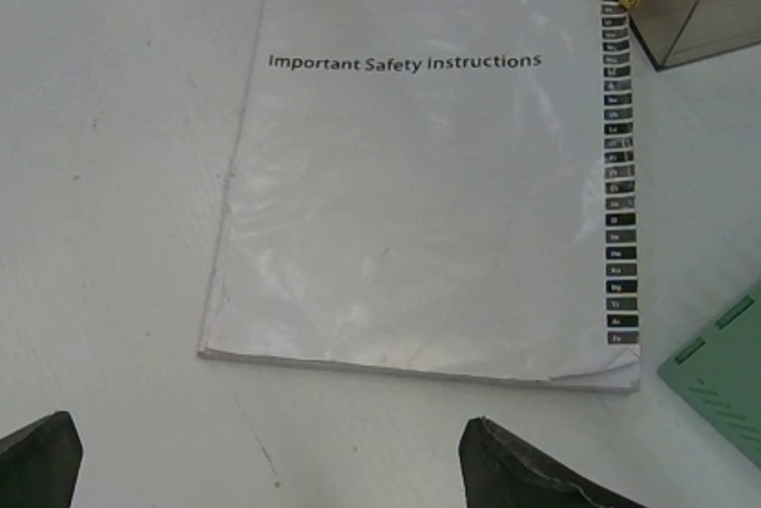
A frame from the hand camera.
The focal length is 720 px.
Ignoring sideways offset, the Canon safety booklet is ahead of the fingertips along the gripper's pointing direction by 18.8 cm.
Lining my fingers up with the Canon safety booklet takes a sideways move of 6.4 cm right.
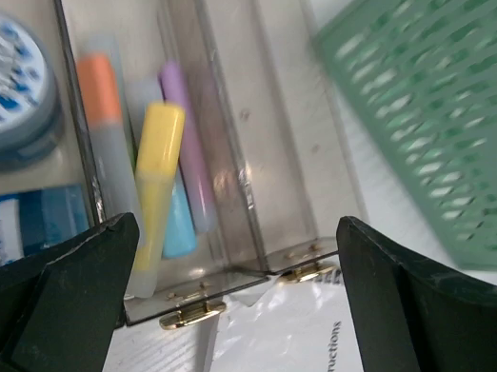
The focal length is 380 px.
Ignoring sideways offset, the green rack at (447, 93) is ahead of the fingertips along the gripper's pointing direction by 13.1 cm.
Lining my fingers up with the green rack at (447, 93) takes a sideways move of 14.2 cm right.
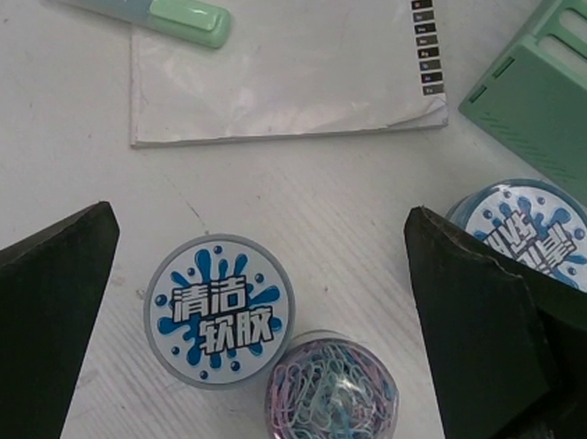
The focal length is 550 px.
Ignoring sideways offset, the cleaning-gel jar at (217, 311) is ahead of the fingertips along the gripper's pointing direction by 1.3 cm.
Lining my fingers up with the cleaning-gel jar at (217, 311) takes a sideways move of 2.1 cm left.
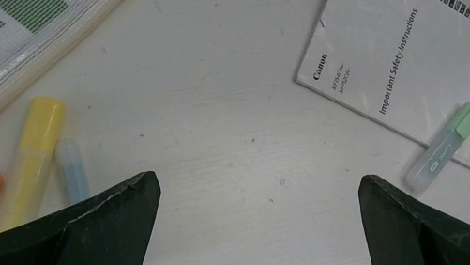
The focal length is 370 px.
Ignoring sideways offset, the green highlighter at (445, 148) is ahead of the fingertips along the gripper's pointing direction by 14.6 cm.
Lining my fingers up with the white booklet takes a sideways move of 16.6 cm right.
